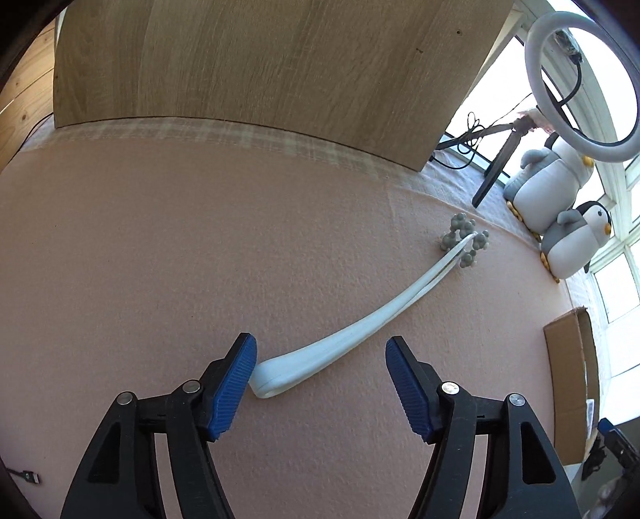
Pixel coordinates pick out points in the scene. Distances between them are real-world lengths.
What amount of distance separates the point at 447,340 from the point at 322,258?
0.418 feet

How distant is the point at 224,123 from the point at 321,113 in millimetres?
110

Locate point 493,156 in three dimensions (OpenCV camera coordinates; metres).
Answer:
(0.415, -0.257, 0.449)

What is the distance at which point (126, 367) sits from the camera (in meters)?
0.099

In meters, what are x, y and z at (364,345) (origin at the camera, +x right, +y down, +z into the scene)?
(0.030, 0.057, 0.156)

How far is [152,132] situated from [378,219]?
0.259m

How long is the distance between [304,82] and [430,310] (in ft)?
0.854

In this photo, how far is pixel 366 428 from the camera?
0.416 ft

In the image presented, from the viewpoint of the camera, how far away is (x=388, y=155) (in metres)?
0.293

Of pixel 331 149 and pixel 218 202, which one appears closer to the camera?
pixel 218 202

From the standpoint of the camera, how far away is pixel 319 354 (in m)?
0.120

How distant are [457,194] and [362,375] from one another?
0.312 metres

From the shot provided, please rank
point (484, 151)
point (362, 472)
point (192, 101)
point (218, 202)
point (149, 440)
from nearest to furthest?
point (149, 440) → point (362, 472) → point (218, 202) → point (192, 101) → point (484, 151)

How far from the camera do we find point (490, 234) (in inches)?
12.01

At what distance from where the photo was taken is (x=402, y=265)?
0.674 ft

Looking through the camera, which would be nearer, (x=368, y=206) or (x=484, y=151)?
(x=368, y=206)

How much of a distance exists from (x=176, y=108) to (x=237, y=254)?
0.212 metres

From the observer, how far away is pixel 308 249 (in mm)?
181

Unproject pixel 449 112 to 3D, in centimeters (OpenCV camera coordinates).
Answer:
(16.4, -19.0, 24.1)

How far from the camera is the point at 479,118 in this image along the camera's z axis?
1.041 feet

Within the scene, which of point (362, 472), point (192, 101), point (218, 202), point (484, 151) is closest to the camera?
point (362, 472)

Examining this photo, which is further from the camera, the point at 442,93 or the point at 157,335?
the point at 442,93

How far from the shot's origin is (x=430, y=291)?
0.662 feet
